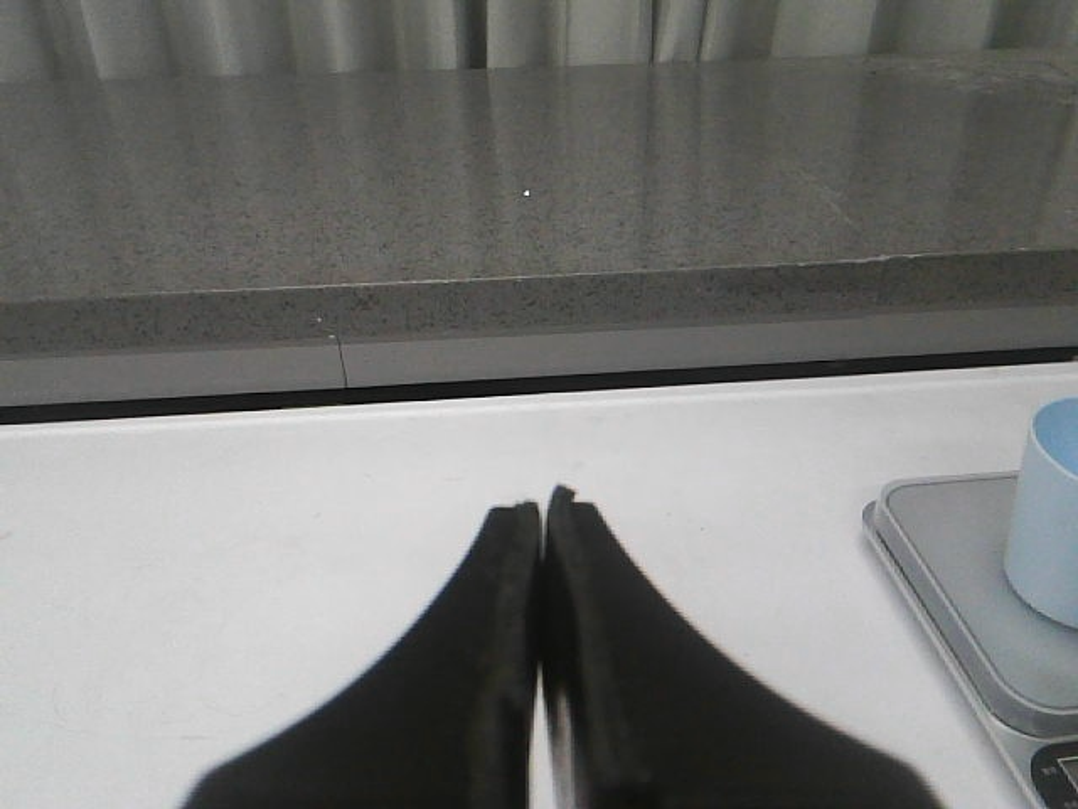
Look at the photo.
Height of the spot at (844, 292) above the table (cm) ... 7.1
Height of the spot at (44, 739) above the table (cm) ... 0.0
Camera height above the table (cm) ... 33.6
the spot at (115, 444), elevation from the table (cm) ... 0.0
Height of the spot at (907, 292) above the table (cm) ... 6.9
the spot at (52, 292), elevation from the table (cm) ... 9.5
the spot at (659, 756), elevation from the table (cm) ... 27.9
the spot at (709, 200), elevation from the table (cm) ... 9.5
